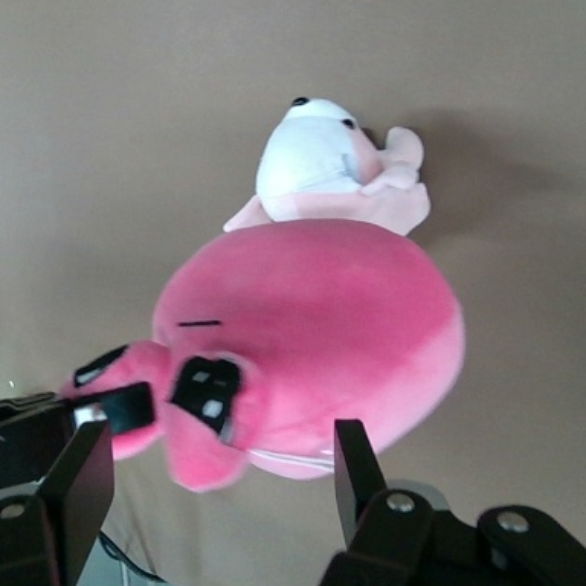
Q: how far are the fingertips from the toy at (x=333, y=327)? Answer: About 0.077 m
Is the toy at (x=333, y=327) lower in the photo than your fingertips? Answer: No
